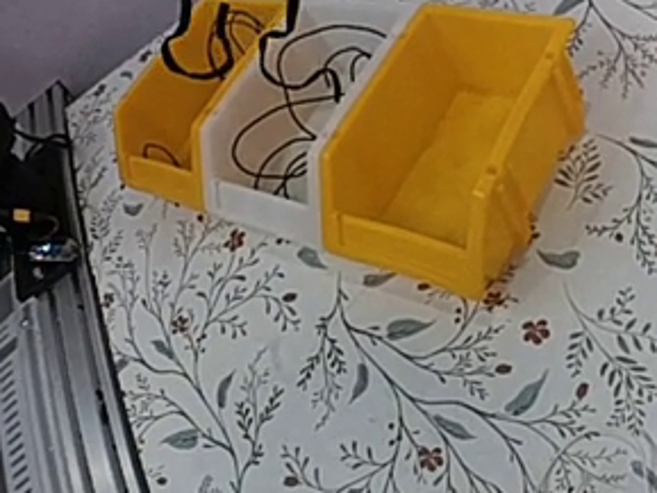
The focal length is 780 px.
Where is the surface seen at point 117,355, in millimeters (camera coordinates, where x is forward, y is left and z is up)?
(596, 168, -85)

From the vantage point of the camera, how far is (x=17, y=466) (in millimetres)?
584

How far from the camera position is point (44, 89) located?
2.954 ft

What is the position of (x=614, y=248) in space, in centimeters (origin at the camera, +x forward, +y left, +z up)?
(44.1, -17.1, -0.2)

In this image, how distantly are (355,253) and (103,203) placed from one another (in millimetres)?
319

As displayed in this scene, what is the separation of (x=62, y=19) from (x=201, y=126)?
0.405 metres

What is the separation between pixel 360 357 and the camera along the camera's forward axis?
1.600 feet

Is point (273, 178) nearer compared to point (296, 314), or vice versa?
point (296, 314)

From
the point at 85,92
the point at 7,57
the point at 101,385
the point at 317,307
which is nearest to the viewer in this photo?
the point at 317,307

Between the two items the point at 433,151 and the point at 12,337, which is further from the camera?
the point at 12,337

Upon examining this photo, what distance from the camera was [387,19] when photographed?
542 millimetres

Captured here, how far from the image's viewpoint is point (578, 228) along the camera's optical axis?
18.11 inches

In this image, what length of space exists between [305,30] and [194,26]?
0.120m

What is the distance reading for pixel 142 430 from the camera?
0.544 metres

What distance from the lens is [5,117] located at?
66.6cm

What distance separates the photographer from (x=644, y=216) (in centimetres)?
44.3

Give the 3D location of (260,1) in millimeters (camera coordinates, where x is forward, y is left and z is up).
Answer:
(624, 61, 202)

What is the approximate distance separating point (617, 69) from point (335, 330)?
269mm

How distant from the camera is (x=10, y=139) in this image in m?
0.667

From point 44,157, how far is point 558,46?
564 mm

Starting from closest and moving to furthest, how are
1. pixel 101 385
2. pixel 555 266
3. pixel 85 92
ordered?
pixel 555 266
pixel 101 385
pixel 85 92

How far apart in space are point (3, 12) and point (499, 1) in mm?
564

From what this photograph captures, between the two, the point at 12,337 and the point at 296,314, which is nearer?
the point at 296,314
